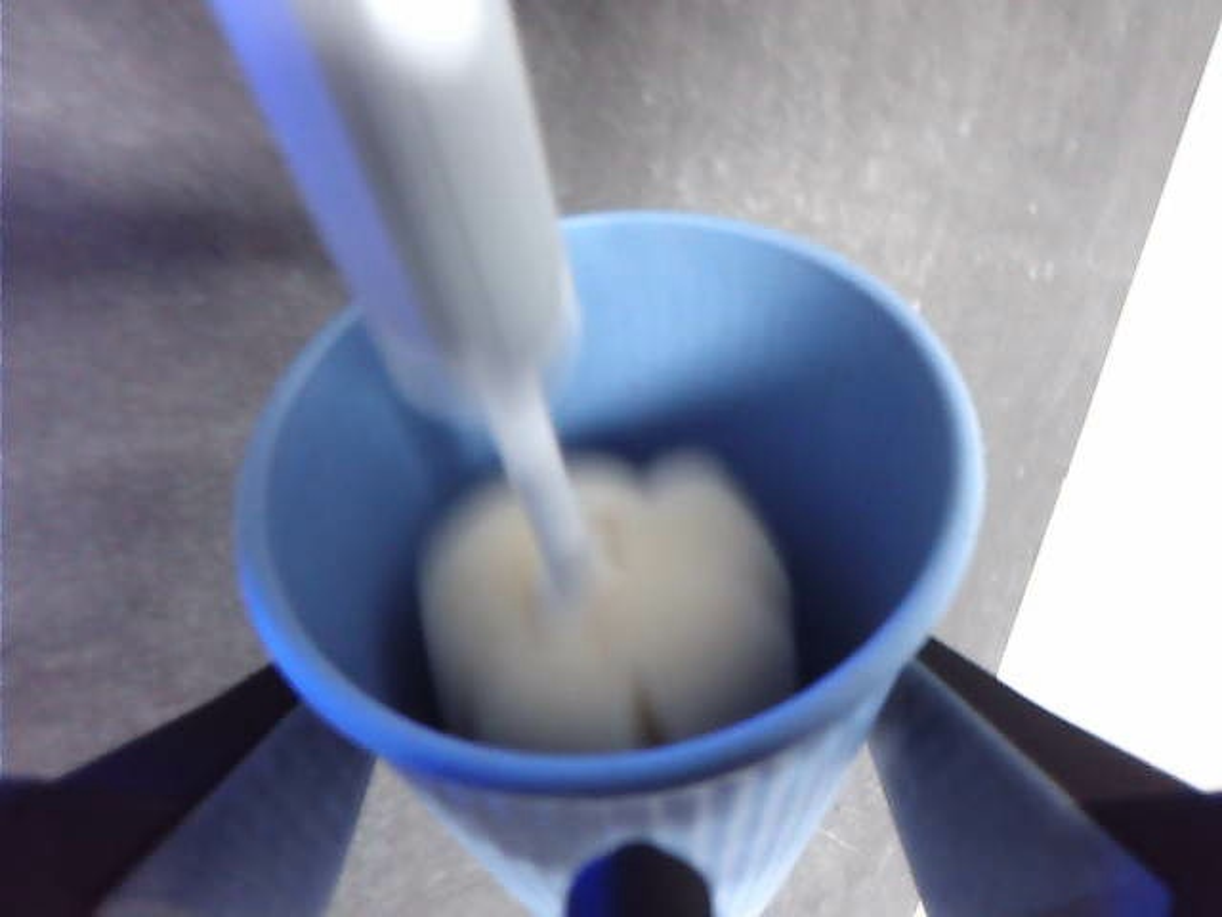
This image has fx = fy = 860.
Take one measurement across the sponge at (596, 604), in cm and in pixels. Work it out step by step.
Actual span: about 5.0 cm
Opposite edges: (426, 641), (780, 565)
Span in pixels = sqrt((780 - 426)^2 + (641 - 565)^2) = 362 px
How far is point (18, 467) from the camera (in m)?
0.140
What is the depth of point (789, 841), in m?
0.063
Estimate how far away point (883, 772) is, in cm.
11.0
